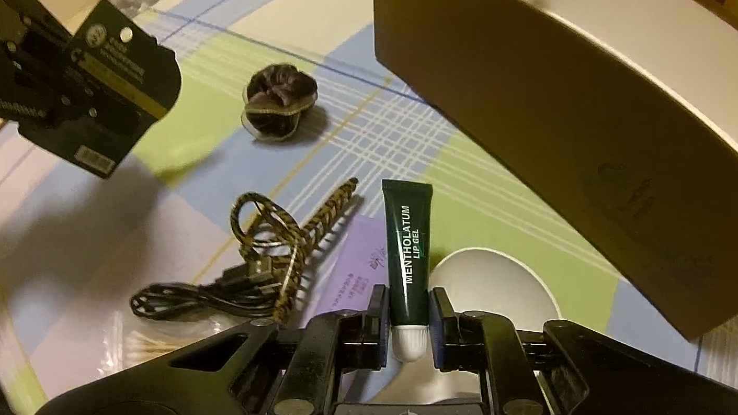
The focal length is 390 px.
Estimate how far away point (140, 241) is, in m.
0.22
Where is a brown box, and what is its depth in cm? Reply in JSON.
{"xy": [592, 134], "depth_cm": 18.9}
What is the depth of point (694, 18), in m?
0.27
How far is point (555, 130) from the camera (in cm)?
21.2
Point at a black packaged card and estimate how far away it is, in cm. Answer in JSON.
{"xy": [116, 87], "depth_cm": 18.3}
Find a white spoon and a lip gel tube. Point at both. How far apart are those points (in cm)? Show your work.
White spoon: at (493, 285), depth ≈ 17.6 cm
Lip gel tube: at (408, 249), depth ≈ 14.2 cm
Difference in the image plane ≈ 4.5 cm
Depth difference = 17.6 - 14.2 = 3.4 cm
Total distance = √(difference in the image plane² + depth difference²) = √(4.5² + 3.4²) = 5.6 cm
